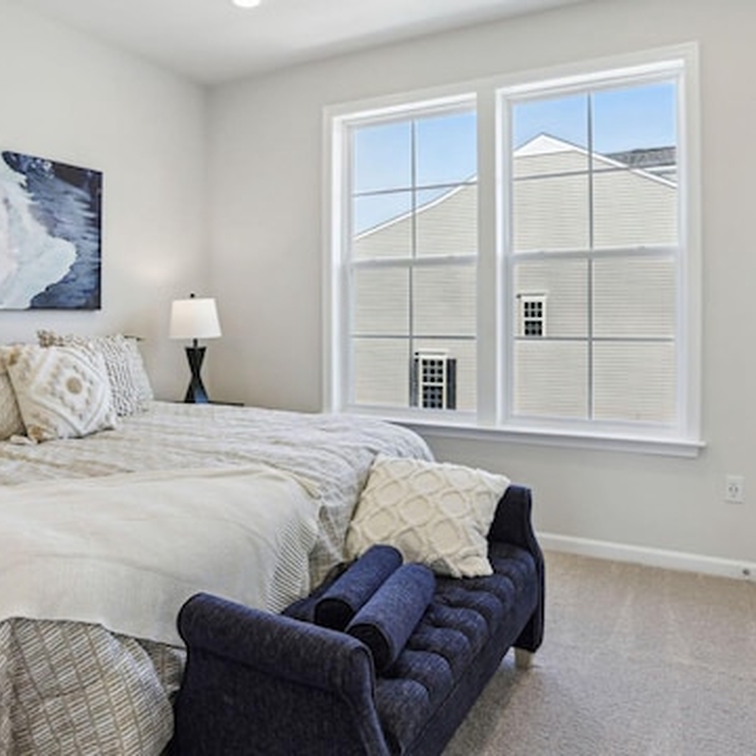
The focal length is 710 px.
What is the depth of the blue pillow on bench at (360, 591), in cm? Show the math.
Endpoints: (391, 547), (321, 627)
Actual span ≈ 25.5 cm
Apparent span = √((391 − 321)² + (627 − 547)²) = 106 px
Depth = focal length × actual span / apparent span = 710 × 25.5 / 106 = 170.8 cm
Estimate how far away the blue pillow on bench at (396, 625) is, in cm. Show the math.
Endpoints: (432, 571), (373, 662)
Actual span ≈ 24.6 cm
Apparent span = √((432 − 373)² + (662 − 571)²) = 108 px
Depth = focal length × actual span / apparent span = 710 × 24.6 / 108 = 161.7 cm
